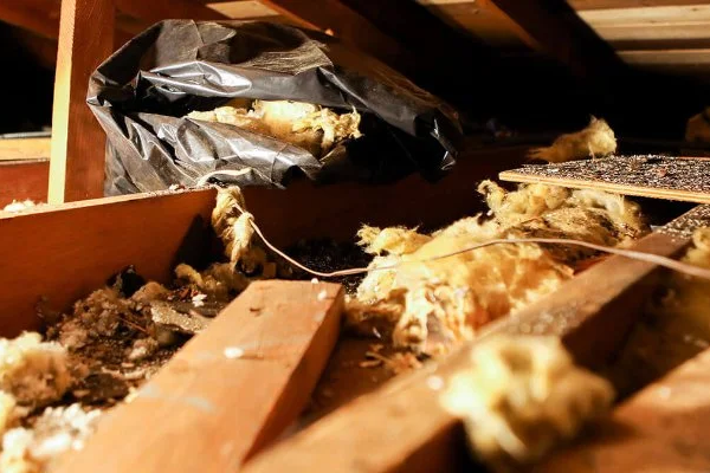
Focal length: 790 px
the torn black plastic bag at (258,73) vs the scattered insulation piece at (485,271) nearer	scattered insulation piece
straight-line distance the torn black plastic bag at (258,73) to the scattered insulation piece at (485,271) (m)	0.7
